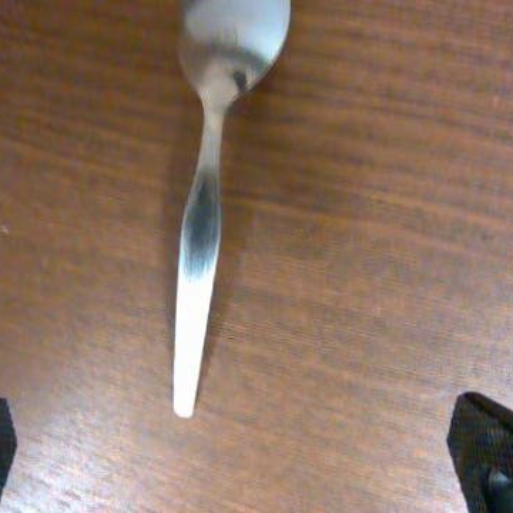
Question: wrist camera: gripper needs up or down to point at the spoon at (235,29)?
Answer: Up.

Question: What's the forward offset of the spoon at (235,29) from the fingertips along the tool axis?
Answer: Approximately 5.8 cm.

